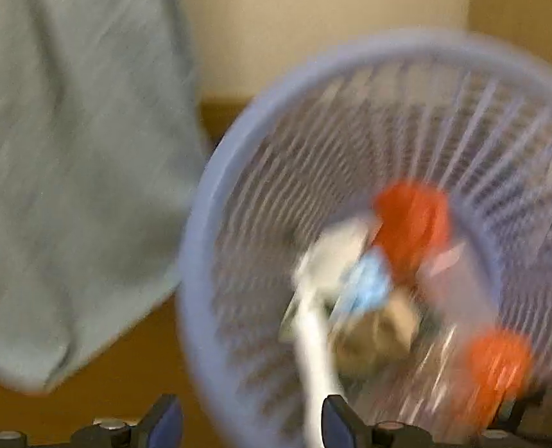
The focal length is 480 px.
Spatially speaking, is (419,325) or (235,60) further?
(235,60)

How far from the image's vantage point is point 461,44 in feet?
0.652

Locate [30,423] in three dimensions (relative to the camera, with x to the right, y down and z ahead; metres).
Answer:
(-0.212, 0.167, 0.347)

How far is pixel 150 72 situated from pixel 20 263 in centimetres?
19.3

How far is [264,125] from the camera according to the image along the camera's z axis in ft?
0.737

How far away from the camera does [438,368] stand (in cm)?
22.4

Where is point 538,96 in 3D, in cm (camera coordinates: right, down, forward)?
(12.0, -6.2, 19.2)

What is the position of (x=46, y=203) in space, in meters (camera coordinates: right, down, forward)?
(-0.185, -0.021, 0.359)

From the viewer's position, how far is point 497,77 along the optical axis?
19.7 centimetres

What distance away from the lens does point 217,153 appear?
22.4 centimetres

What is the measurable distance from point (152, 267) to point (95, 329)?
8.2 cm

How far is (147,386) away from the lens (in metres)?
0.384

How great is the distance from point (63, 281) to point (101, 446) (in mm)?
341

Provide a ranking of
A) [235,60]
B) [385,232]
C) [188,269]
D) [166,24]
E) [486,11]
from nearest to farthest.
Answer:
[188,269] → [385,232] → [166,24] → [486,11] → [235,60]

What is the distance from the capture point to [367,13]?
614 mm

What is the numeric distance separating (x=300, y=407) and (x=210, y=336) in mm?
63

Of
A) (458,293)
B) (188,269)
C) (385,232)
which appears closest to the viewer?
(188,269)

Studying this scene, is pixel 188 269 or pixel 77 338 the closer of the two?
pixel 188 269

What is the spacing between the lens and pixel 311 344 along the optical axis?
0.246m

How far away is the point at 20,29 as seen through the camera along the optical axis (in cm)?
29.4

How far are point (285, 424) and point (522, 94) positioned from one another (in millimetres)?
199

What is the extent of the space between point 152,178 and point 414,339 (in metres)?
0.276

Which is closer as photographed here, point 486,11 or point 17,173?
point 17,173
